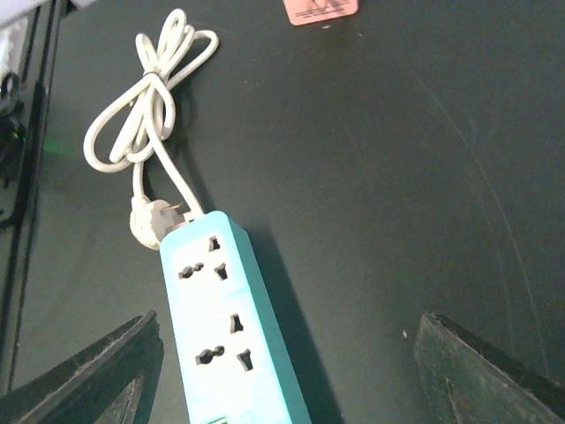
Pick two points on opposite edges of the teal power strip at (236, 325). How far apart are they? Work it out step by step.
Real span ~ 5.5 cm
Edge pixels: (177, 345), (274, 313)
Span in pixels = sqrt((274 - 177)**2 + (345 - 313)**2) = 102 px
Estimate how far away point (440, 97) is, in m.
0.231
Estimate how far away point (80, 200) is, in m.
0.305
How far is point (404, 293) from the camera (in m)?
0.186
